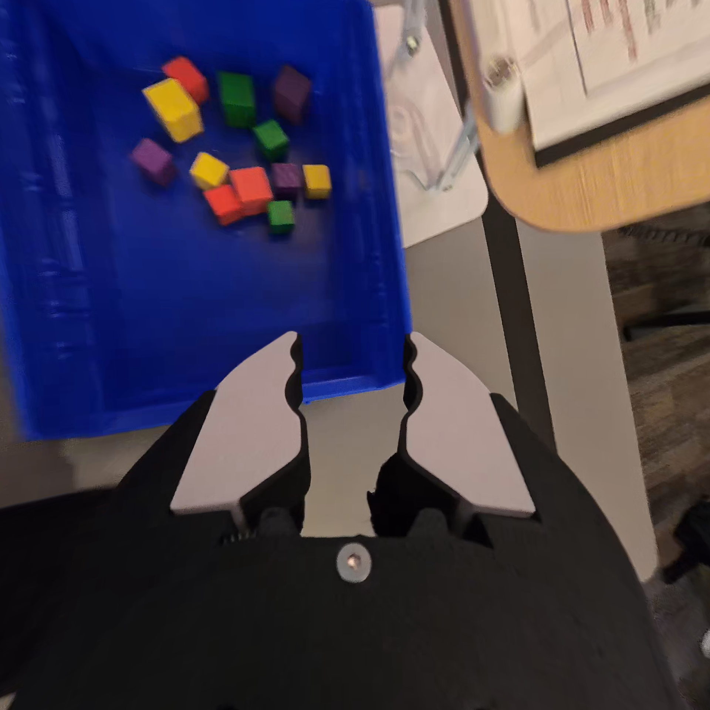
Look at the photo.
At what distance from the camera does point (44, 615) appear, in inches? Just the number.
8.3
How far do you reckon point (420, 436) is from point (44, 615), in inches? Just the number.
12.5
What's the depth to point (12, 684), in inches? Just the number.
8.1
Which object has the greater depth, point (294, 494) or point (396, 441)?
point (396, 441)
